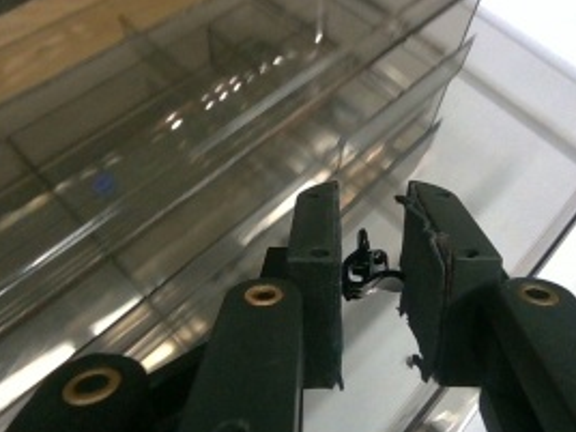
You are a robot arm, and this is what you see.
Compute the depth of point (497, 231) in camera coordinates. (in cm) Return JSON. Answer: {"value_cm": 23}
Now find how far point (448, 304) is from point (497, 231). (in cm) Return JSON. Answer: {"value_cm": 17}
closer to camera: point (519, 29) or point (297, 256)? Return JSON. Answer: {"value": "point (297, 256)"}
Point (448, 304) and point (33, 239): which is further from the camera? Return JSON. Answer: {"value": "point (33, 239)"}
Depth to point (452, 422), please. (in cm) Return JSON. Answer: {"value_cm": 18}
What's the distance from my viewpoint to point (467, 353)? (in cm) Return JSON. Answer: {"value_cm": 8}
What distance separates point (297, 256) from point (519, 29)? (in cm) Return JSON. Answer: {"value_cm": 31}
